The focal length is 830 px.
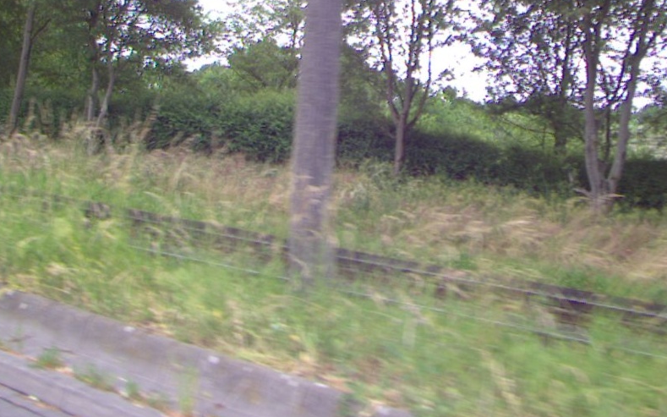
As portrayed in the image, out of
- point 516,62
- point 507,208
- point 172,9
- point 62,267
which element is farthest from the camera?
point 172,9

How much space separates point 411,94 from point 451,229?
17.8ft

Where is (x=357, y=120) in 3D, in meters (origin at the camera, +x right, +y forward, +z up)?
(0.67, 23.75, 2.43)

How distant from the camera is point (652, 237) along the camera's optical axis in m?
16.9

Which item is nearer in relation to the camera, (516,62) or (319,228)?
(319,228)

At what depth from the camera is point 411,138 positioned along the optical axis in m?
23.0

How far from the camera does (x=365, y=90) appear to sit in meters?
24.4

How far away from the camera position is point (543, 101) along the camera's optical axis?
64.5ft

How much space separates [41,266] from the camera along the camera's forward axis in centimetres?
615

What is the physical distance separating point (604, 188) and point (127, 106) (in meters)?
15.7

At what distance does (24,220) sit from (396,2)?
15.0 metres

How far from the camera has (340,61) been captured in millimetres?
6765

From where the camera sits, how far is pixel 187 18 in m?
25.0

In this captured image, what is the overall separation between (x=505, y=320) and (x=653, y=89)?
49.9 ft

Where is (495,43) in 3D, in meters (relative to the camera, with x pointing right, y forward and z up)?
(3.88, 19.80, 3.78)

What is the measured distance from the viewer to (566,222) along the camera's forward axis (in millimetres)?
17592

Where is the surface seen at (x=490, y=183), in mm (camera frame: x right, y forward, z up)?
(4095, 21783, 647)

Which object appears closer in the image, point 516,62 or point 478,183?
point 516,62

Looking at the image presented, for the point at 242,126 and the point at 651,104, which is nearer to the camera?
the point at 651,104

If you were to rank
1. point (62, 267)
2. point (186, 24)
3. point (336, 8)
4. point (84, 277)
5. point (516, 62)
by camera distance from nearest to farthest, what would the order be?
point (62, 267) → point (84, 277) → point (336, 8) → point (516, 62) → point (186, 24)

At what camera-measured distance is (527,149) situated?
21805 mm

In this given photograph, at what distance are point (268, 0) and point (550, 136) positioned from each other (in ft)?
37.6

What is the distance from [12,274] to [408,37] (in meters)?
17.1
